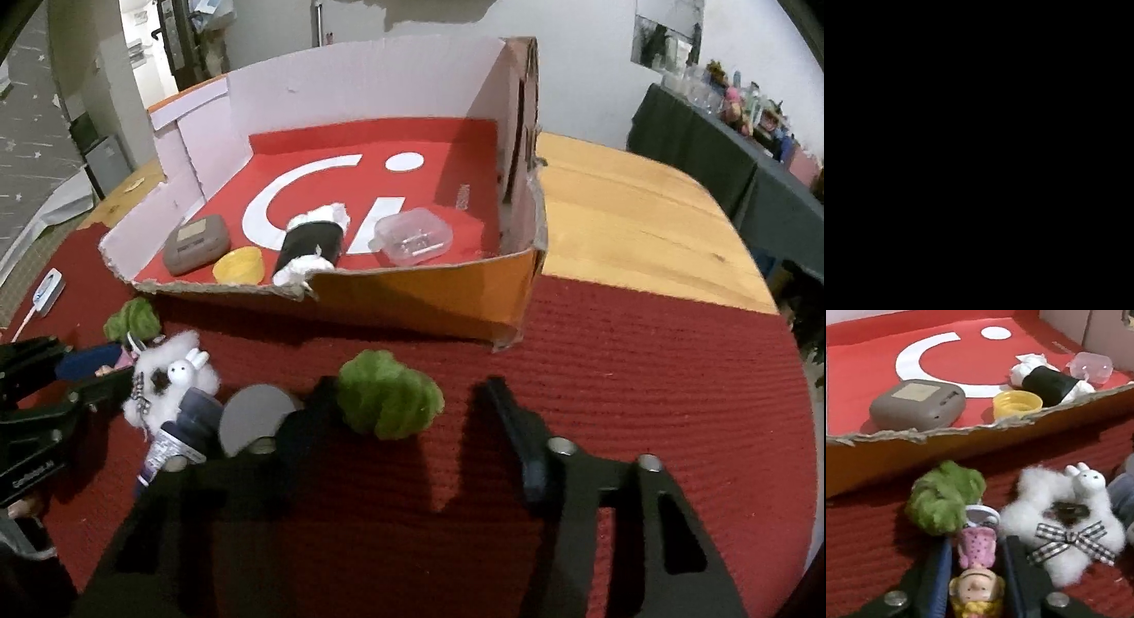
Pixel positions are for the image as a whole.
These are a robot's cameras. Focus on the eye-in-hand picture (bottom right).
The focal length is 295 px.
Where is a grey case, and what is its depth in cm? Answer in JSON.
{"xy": [919, 404], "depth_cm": 14.9}
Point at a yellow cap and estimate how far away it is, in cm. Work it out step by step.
Location: (1016, 402)
Opposite edges: (992, 407), (1041, 400)
Size in the image = sqrt((1041 - 992)^2 + (407 - 400)^2) = 49 px
Real size: about 3.1 cm
Depth = focal length * real size / size in the image = 295 * 3.1 / 49 = 18.7 cm
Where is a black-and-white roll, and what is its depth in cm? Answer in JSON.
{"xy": [1047, 381], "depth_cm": 18.2}
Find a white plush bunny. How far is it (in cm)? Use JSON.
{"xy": [1067, 521], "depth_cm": 12.9}
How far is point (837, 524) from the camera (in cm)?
13.4
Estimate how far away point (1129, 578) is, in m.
0.124
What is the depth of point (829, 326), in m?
0.235
